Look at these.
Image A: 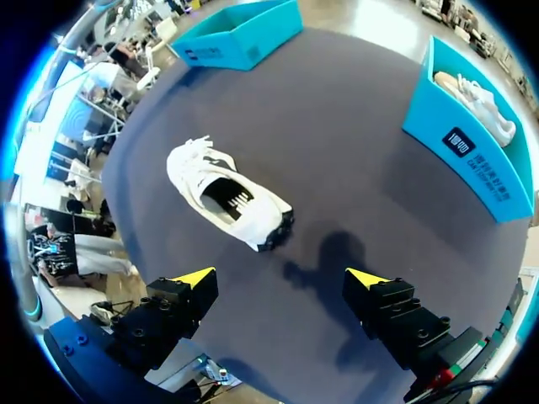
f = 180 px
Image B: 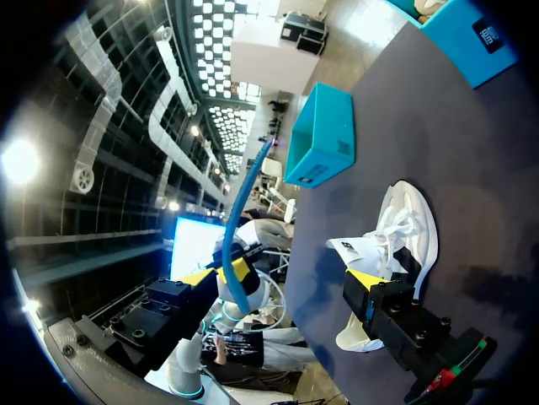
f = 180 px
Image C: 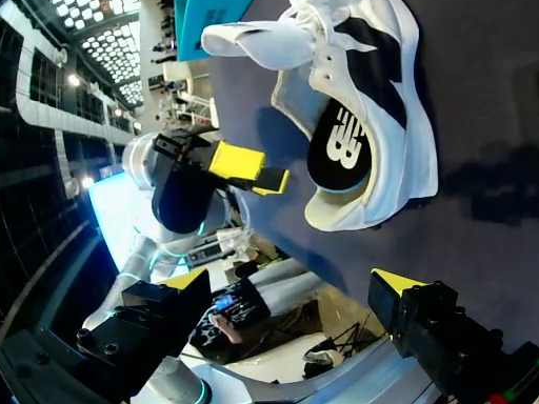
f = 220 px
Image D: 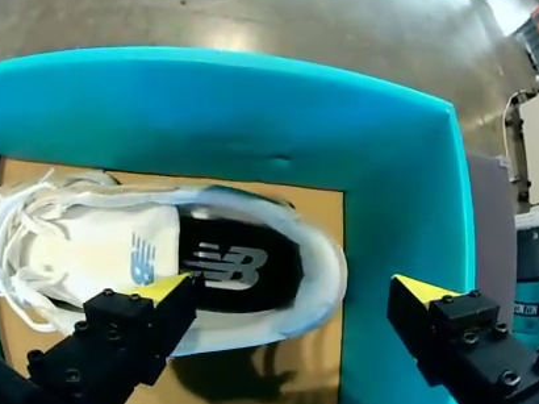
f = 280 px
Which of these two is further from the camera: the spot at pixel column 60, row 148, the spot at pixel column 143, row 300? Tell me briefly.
Farther: the spot at pixel column 60, row 148

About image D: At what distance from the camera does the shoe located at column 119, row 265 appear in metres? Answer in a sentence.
The depth is 0.122 m.

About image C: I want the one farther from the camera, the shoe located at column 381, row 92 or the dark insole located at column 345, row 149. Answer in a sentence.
The dark insole sits farther back.

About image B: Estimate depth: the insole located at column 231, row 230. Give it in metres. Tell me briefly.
Looks like 0.199 m.

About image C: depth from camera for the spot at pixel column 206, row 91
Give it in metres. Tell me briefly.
Close to 3.105 m.

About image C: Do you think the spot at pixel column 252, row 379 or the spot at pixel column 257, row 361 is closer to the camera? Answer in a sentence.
The spot at pixel column 252, row 379 is closest.

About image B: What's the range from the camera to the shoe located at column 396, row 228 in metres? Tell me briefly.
About 0.206 m.

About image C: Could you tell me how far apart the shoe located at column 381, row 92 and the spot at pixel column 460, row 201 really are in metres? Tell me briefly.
Approximately 0.126 m.

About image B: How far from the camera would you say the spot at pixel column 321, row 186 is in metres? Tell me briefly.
About 0.726 m.

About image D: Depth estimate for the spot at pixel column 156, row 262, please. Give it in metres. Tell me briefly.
Roughly 0.123 m from the viewpoint.

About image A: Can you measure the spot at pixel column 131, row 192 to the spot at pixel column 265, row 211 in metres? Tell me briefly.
approx 0.500 m

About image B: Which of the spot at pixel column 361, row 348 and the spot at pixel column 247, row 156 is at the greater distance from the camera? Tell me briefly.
Looks like the spot at pixel column 247, row 156.

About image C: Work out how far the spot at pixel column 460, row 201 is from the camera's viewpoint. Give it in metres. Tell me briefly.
Maybe 0.146 m.

